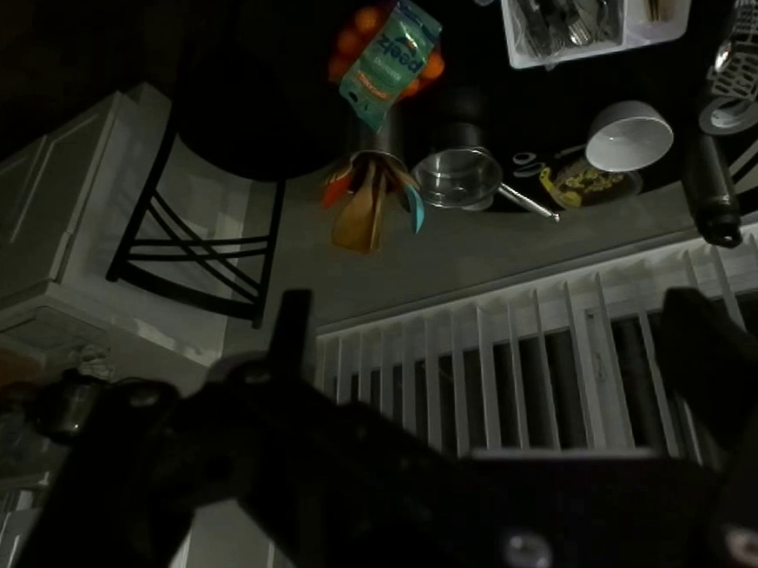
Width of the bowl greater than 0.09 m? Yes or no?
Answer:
yes
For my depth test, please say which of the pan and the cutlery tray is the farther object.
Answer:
the pan
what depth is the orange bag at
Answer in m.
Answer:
1.19 m
